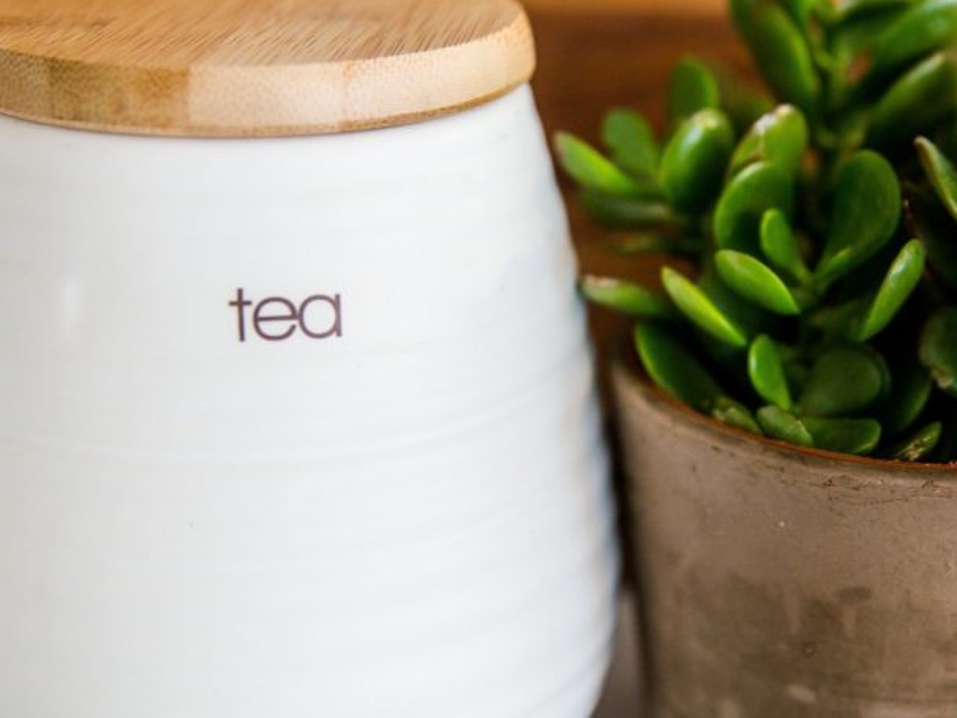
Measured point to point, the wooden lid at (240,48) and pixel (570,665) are 13.3 centimeters apart.
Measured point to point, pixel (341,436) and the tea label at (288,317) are 2.3 centimeters apart.
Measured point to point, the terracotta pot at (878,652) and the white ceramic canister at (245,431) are 12.3 centimeters apart.
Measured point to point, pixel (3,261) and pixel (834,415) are 15.0 centimeters apart.
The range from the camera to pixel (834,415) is 43.7 centimeters.
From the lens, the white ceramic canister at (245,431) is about 40.8 centimeters away.
